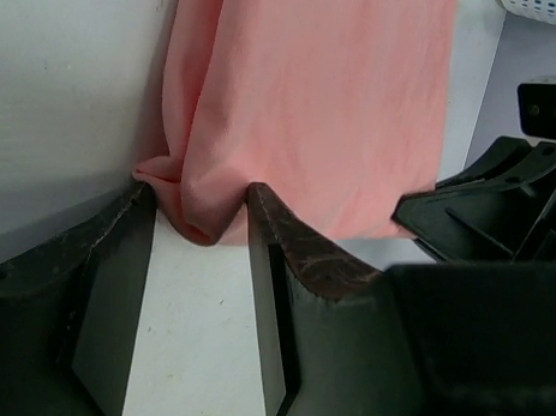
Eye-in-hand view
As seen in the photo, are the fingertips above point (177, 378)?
Yes.
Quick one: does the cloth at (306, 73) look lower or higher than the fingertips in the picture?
Higher.
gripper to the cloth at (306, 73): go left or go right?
Right.
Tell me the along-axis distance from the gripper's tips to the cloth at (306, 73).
0.056 m.
